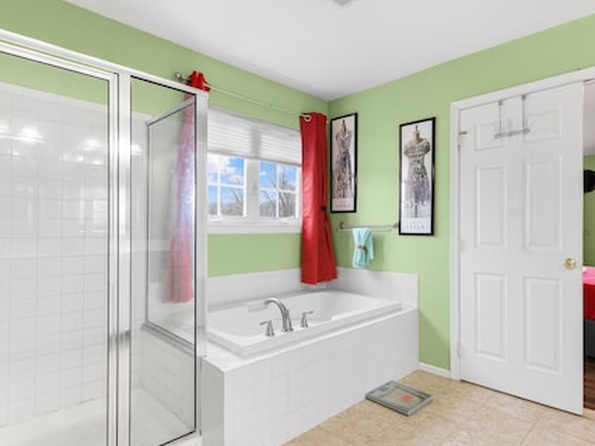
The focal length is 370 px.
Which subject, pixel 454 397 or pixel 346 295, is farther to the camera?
pixel 346 295

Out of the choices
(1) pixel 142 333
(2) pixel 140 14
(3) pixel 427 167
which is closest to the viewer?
(1) pixel 142 333

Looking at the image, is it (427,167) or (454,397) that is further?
(427,167)

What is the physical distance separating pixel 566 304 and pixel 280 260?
217 centimetres

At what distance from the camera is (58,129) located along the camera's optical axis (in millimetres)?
2151

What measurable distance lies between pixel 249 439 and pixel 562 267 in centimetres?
209

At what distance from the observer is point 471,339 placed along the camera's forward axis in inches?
103

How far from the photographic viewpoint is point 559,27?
2.21 metres

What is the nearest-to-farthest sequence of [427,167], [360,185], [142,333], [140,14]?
[142,333] → [140,14] → [427,167] → [360,185]

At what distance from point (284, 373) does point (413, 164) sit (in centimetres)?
191

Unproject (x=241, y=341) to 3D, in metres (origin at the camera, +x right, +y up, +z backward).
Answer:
(-0.29, -0.65, -2.03)

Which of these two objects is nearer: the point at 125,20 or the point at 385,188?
the point at 125,20

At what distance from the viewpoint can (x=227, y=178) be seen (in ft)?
10.2

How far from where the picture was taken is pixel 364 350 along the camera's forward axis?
2477mm

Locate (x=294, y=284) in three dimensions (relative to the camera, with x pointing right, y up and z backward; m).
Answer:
(-0.01, -0.57, -3.41)

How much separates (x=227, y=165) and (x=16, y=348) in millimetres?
1788

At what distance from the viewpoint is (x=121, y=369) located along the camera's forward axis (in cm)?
183

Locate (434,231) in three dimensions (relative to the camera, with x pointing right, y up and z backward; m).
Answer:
(1.10, -0.07, -2.83)

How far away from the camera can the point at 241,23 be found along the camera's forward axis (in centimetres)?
237

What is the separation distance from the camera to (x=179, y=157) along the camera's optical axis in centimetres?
209

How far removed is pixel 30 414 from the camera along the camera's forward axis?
2055mm

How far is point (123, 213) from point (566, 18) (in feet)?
9.09

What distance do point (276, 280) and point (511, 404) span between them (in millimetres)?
1990
